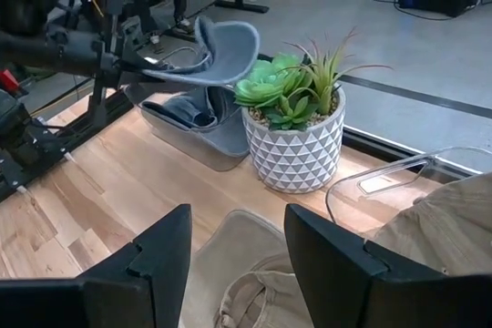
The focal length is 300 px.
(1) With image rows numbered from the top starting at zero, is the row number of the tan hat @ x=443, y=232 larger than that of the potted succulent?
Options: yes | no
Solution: yes
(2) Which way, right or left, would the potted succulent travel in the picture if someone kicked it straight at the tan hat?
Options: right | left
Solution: right
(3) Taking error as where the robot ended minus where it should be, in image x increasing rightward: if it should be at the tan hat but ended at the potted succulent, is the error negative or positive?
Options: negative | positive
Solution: negative
